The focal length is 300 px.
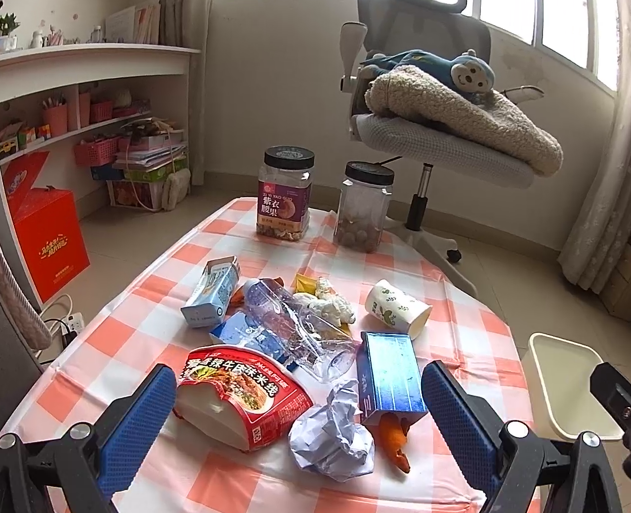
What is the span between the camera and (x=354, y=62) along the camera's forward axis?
804mm

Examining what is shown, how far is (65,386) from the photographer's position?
249mm

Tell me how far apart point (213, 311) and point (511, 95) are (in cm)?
104.8

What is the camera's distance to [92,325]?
1.118 feet

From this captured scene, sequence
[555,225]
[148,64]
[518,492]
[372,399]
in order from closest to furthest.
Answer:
[518,492] → [372,399] → [148,64] → [555,225]

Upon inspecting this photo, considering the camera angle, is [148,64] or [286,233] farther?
[148,64]

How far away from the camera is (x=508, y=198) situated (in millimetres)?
1318

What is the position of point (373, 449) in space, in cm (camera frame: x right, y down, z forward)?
(5.6, 17.6, 23.6)

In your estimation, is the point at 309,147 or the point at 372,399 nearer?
the point at 372,399

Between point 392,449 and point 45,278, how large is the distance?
1.031 metres

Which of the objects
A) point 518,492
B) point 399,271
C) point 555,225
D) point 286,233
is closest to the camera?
point 518,492

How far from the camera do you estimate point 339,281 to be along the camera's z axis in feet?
1.663

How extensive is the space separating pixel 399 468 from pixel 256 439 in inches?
5.65

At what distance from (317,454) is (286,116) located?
4.578 ft

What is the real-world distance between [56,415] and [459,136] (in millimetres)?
876

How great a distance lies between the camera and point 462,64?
0.577 meters

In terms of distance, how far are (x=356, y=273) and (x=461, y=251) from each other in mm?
974

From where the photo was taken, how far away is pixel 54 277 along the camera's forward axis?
2.345ft

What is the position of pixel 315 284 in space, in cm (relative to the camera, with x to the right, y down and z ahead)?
(0.0, 4.4, 47.2)

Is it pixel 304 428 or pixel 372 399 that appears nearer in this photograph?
pixel 304 428

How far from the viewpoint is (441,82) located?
0.634m

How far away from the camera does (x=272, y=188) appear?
55.2 cm

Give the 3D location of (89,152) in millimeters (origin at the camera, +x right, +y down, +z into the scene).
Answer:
(-999, -494, 1032)
